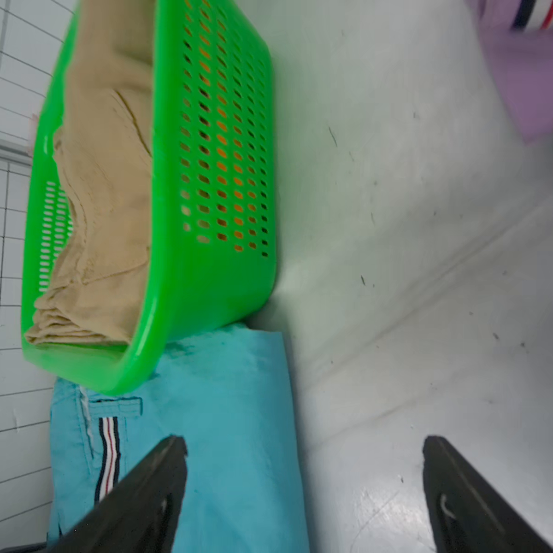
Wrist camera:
Measured along the approach axis, the fingertips are short of the green basket at pixel (217,167) by 4.2 in.
The lateral and vertical move bringing the gripper in line with the green basket at pixel (217,167) is 1.9 in left and 2.5 in up.
Relative to the camera, the light blue pants at pixel (217,407) sits at a depth of 7.6 in.
In the left-right direction, the light blue pants at pixel (217,407) is displaced from the claw by 2.3 in left.
